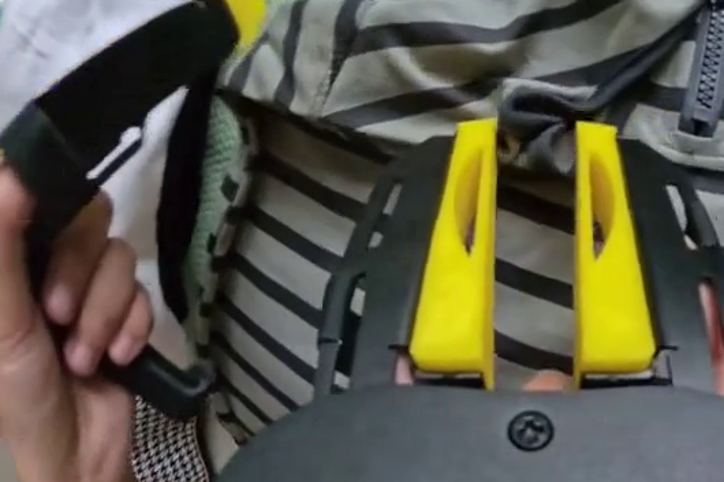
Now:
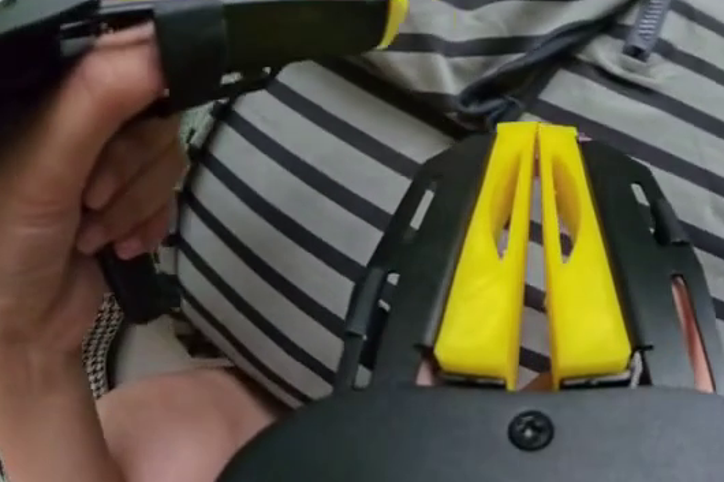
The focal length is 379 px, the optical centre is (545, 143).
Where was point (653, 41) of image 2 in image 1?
[718, 105]
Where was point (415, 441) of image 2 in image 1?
on the gripper
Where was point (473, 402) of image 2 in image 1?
on the gripper
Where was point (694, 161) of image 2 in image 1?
out of view
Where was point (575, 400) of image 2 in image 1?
on the gripper
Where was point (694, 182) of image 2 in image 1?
out of view
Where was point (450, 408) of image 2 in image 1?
on the gripper
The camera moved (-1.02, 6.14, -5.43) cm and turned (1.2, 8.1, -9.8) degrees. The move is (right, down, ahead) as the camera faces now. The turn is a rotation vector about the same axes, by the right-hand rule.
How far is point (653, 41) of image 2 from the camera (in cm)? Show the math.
Same point in image 1: (718, 105)
Lens distortion: too large to triangulate
Depth by eye ≈ 22.7 cm
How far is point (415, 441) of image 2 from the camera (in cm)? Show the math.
Same point in image 1: it moves with the camera, so can't triangulate
Depth by eye ≈ 4.2 cm
